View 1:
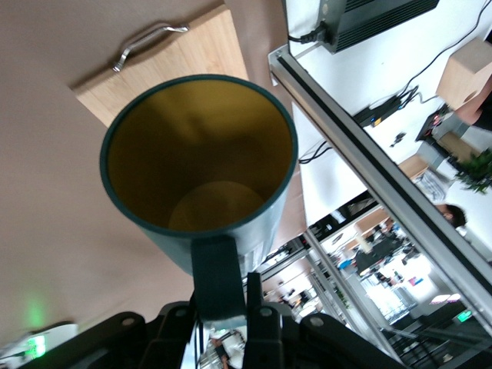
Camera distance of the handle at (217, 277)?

4.3 inches, roughly.

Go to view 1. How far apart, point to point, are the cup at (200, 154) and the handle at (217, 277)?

It's about 3.7 inches.

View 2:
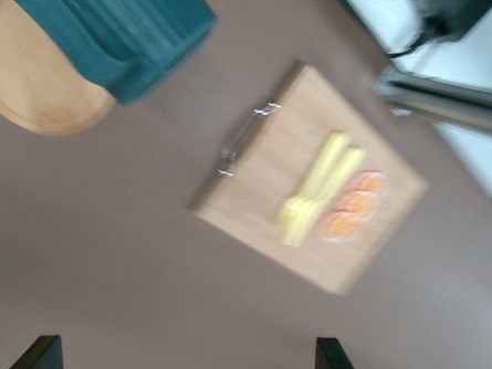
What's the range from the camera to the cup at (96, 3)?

It's about 7.8 inches away.

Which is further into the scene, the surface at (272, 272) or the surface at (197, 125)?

It's the surface at (272, 272).

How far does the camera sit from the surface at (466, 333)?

I'd estimate 40.9 inches.

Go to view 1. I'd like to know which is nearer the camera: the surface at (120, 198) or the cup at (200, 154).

That's the surface at (120, 198).

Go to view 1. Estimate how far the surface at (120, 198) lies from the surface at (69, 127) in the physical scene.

Around 15.7 inches.

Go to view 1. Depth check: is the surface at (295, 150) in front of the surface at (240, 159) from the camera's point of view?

yes

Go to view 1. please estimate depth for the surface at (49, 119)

Somewhere near 16.3 inches.

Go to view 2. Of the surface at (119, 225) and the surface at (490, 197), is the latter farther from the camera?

yes

